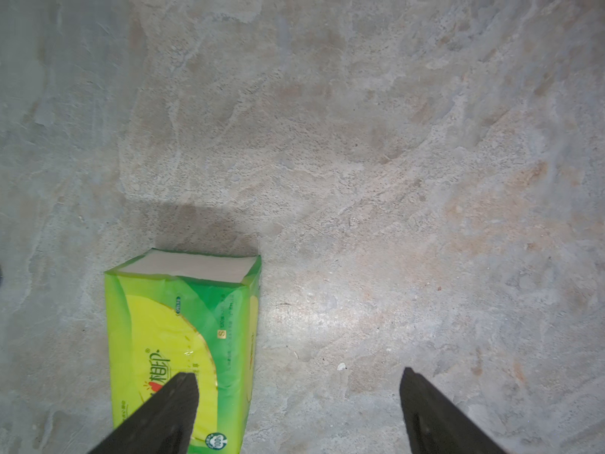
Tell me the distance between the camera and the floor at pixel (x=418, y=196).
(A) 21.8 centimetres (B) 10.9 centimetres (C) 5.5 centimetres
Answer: A
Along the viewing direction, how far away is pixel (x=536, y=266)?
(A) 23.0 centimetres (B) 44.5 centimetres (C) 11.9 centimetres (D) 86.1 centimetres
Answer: A
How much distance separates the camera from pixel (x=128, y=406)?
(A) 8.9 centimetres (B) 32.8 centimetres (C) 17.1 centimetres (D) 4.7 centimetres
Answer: C
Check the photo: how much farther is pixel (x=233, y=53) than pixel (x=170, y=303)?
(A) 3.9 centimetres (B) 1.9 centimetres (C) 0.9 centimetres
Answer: A
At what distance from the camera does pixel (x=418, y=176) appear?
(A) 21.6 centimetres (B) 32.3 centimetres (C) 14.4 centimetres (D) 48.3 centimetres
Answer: A
